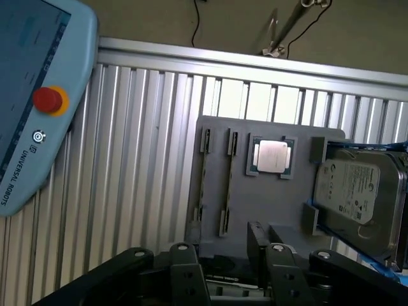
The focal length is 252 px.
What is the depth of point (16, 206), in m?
0.33
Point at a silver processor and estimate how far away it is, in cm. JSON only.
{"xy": [274, 156], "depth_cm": 33.6}
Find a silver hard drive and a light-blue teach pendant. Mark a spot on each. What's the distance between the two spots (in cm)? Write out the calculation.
Silver hard drive: pixel (360, 192), depth ~ 25.1 cm
Light-blue teach pendant: pixel (32, 96), depth ~ 31.5 cm
Gap across the image ~ 39.3 cm
Depth gap = 31.5 - 25.1 = 6.4 cm
Straight-line distance = sqrt(gap across the image**2 + depth gap**2) = sqrt(39.3**2 + 6.4**2) = 39.8 cm
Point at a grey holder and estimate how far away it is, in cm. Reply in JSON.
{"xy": [255, 211], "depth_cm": 35.4}
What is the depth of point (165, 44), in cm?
34.8
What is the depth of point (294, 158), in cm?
33.9
